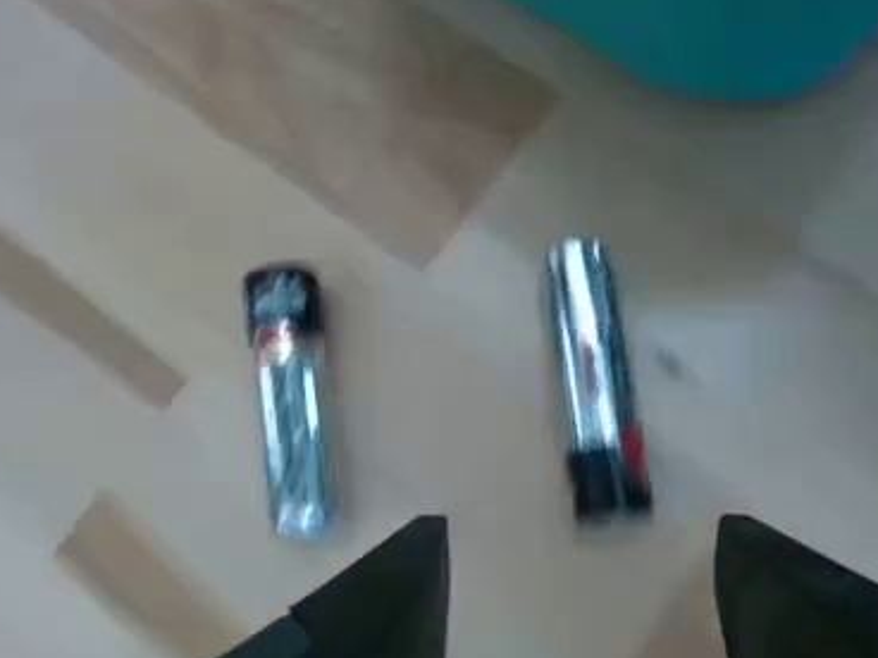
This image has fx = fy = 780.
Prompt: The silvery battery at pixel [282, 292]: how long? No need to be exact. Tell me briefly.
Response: I make the silvery battery at pixel [282, 292] about 2 inches.

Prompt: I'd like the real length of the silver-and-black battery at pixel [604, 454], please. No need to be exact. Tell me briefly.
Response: Somewhere around 2 inches.

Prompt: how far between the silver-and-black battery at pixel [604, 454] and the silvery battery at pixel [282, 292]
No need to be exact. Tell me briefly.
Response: It comes to 3 inches.

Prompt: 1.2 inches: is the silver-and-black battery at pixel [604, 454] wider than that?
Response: No

